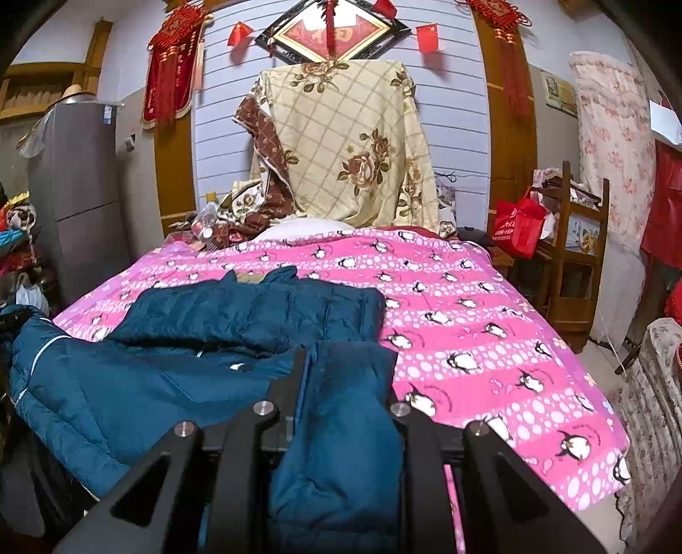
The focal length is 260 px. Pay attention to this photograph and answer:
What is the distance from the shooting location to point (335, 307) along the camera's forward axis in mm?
408

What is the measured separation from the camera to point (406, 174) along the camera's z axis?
1108 millimetres

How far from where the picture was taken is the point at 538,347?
0.339 m

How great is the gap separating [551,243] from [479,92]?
2.919ft

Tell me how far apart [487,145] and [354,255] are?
42.64 inches

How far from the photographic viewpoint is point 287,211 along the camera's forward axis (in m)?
1.226

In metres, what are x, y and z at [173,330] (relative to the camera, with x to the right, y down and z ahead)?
(-0.259, 0.063, 0.376)

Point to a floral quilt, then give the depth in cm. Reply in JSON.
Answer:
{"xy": [354, 145], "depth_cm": 107.2}

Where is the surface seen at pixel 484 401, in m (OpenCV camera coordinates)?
(0.198, 0.140, 0.271)

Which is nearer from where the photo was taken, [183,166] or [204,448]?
[204,448]

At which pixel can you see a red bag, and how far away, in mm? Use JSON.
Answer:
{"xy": [517, 226], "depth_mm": 954}

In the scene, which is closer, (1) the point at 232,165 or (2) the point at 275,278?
(2) the point at 275,278

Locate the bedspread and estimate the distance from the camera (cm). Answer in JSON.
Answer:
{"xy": [469, 323], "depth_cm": 42.9}

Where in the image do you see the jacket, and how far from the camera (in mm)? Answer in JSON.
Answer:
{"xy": [255, 311], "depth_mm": 403}

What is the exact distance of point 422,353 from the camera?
378 millimetres

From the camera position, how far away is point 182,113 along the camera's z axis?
3.709ft

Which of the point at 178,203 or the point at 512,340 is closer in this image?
the point at 512,340

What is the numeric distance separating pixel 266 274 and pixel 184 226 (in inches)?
33.71

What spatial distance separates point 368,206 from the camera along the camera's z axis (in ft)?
3.846

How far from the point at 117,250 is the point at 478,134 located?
230.2cm

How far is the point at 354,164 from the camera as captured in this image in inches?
43.64
